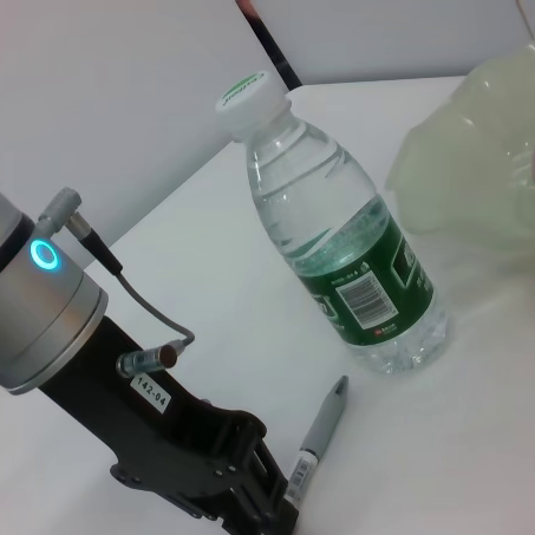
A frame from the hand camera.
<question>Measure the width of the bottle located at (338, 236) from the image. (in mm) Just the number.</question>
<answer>57</answer>
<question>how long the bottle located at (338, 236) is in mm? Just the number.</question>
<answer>180</answer>
